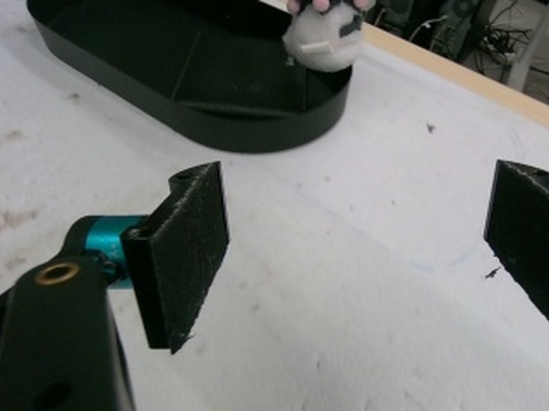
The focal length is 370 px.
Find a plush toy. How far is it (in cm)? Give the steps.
Position in the image: (323, 38)
Edges: (285, 35), (361, 35)
Size in the image = 361 - 285 = 76 px
Real size ~ 5.4 cm
Distance = focal length * real size / size in the image = 370 * 5.4 / 76 = 26.3 cm
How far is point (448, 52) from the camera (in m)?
1.593
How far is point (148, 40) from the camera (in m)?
0.338
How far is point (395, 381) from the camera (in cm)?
17.6
